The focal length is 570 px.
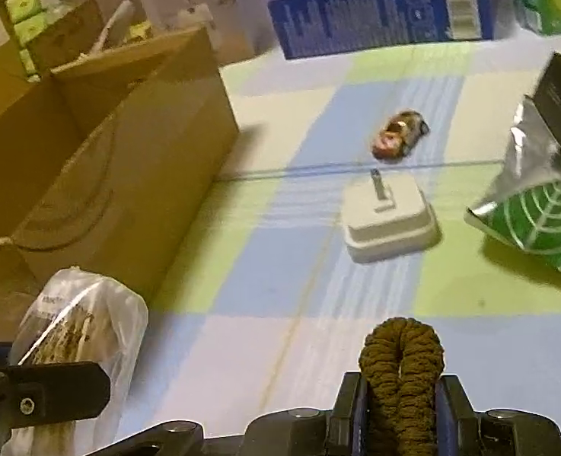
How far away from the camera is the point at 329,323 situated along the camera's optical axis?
359mm

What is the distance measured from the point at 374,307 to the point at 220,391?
111 millimetres

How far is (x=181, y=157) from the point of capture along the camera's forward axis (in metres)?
0.495

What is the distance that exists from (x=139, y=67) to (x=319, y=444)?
56.1cm

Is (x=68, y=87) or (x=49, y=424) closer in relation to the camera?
(x=49, y=424)

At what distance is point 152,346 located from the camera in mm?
395

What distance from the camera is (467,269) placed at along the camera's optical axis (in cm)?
35.9

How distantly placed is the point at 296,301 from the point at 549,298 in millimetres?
167

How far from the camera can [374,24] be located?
2.229ft

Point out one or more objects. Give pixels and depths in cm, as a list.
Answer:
- brown scrunchie (402,397): 11.9 cm

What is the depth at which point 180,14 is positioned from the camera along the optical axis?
764 mm

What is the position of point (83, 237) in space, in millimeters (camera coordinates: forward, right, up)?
(361, -131, -5)

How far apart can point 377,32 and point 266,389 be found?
1.668 ft

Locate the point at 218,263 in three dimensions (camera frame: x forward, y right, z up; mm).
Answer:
(449, -49, -28)

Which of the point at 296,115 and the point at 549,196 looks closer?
the point at 549,196

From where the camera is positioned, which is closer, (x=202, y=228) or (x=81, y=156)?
(x=81, y=156)

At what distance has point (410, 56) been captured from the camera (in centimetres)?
65.6

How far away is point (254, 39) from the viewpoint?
0.803 meters
